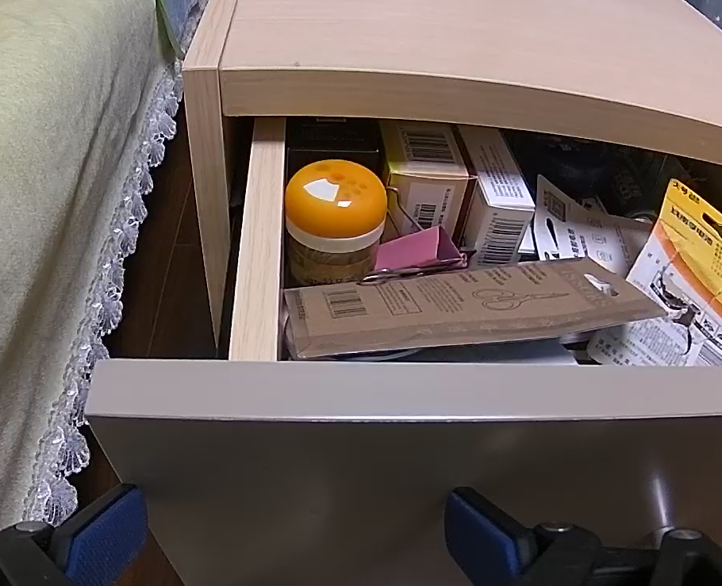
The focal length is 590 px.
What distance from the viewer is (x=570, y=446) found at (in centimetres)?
12.6

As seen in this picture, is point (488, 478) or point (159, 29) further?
point (159, 29)

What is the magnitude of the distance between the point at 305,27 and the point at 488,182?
12.1cm

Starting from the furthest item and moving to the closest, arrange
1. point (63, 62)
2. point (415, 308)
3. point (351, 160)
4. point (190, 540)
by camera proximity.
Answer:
1. point (63, 62)
2. point (351, 160)
3. point (415, 308)
4. point (190, 540)

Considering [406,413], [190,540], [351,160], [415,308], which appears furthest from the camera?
[351,160]

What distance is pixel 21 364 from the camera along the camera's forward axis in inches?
13.90

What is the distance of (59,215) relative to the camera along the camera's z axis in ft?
1.293

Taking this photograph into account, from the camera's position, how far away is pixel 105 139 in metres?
0.486

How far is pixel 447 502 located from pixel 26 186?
34.1 centimetres

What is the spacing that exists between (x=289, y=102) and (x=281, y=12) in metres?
0.073

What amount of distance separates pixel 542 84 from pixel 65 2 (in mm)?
432

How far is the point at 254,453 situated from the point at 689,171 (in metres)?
0.367

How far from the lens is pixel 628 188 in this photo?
33.3cm

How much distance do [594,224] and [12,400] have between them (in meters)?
0.376

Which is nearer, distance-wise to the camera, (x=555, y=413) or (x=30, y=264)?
(x=555, y=413)

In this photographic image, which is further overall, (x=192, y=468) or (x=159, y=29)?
(x=159, y=29)

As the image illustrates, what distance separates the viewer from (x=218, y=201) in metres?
0.286

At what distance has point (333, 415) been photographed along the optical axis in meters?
0.115

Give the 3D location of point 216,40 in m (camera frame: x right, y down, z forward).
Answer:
(-0.066, -0.122, 0.264)

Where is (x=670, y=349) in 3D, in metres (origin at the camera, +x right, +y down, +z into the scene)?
(0.139, 0.022, 0.244)

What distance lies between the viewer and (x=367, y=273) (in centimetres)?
25.5

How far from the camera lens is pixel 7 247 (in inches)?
12.70

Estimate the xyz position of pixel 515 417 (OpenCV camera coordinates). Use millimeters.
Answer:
(32, 25, 118)
